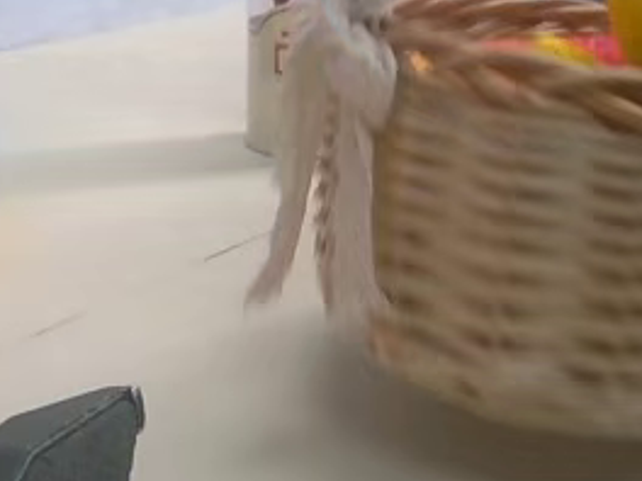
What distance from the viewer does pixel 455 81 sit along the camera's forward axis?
0.817 feet

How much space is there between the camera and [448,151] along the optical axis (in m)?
0.255

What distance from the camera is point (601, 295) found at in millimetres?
248

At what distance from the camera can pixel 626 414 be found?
10.15 inches

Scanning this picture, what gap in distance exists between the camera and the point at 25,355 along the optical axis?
0.363 metres

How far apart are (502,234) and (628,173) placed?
36mm

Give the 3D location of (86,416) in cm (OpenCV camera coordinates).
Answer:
(-2.1, 1.6, 8.7)

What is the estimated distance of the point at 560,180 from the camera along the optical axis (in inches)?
9.48

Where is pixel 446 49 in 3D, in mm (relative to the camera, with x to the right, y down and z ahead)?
(33, -49, 254)

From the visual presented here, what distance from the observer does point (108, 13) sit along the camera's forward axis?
84.3 centimetres

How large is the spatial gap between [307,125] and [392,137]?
2.9 centimetres

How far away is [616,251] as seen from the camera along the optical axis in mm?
243

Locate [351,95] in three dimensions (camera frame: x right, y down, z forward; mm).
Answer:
(8, -38, 265)

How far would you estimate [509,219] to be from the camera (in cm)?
25.0
